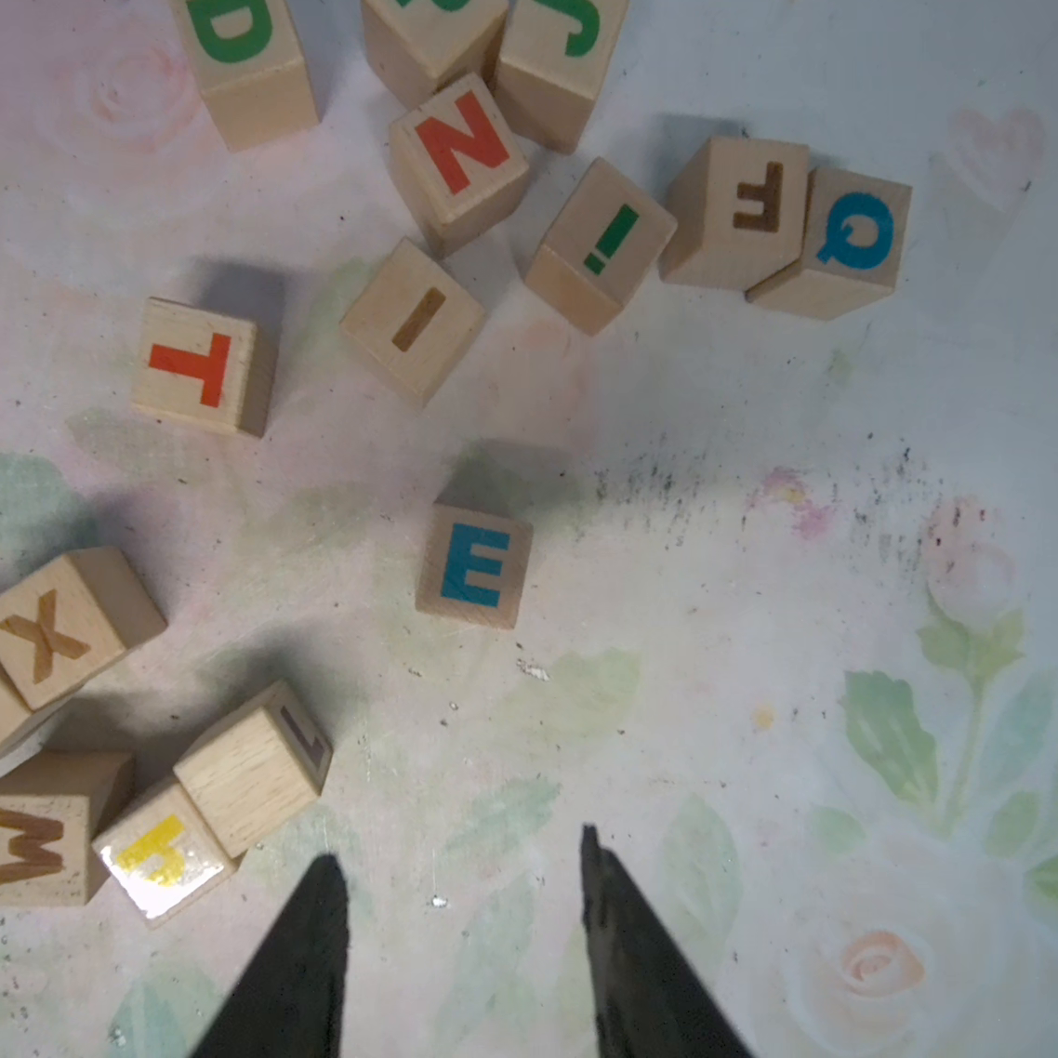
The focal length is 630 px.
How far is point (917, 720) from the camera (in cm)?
22.0
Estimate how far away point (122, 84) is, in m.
0.194
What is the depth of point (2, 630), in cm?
16.8
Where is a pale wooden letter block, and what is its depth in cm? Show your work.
Pixel: (78, 614)
Edges: (37, 571), (100, 670)
Size in the image = √((100 - 37)² + (670 - 571)²) = 117 px
True size ≈ 3.0 cm
Depth = focal length · true size / size in the image = 630 · 3.0 / 117 = 16.2 cm
